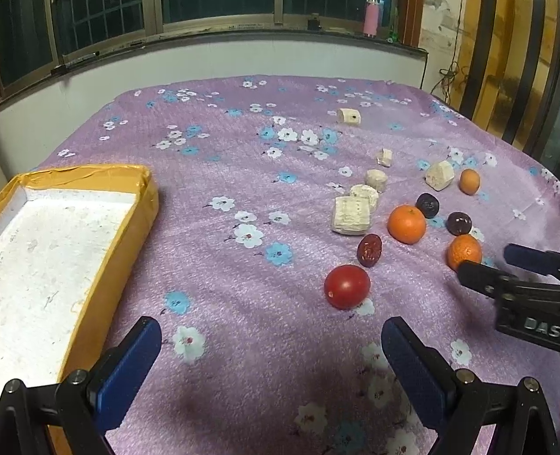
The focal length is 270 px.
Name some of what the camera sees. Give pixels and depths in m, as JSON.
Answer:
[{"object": "tray", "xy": [54, 251], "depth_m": 0.187}]

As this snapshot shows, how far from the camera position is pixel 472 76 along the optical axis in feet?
3.187

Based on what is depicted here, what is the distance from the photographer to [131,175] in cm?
22.4

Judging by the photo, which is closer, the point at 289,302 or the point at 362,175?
the point at 289,302

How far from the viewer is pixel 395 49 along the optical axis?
1.023 m

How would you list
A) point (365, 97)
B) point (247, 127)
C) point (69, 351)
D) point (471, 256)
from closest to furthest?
point (69, 351), point (471, 256), point (247, 127), point (365, 97)

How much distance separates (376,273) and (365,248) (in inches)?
0.81

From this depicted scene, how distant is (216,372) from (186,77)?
1276 millimetres

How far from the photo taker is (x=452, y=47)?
968 millimetres

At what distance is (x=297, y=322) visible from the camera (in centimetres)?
16.2

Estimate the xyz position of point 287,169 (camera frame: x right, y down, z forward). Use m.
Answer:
(0.008, -0.061, 0.282)

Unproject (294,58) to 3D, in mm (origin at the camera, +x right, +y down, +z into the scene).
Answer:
(71, -768, 1065)

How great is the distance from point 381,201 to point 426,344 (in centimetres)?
14.5

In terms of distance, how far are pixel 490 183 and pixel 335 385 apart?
1.131 ft

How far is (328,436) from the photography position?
11.1 centimetres

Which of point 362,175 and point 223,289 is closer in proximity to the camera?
point 223,289

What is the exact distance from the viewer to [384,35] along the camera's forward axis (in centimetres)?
100.7

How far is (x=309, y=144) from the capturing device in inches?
12.98
